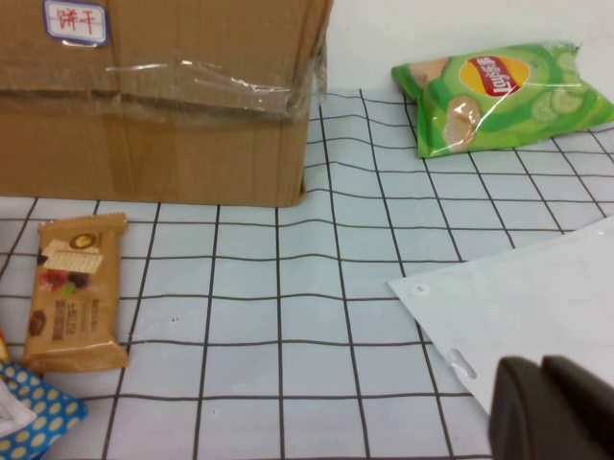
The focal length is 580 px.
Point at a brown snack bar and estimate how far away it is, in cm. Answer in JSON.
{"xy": [73, 313], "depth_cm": 36.8}
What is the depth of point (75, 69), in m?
0.38
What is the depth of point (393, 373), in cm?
37.4
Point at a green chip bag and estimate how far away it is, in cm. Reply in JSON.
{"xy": [512, 96], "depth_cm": 54.8}
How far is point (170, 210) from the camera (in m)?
0.47
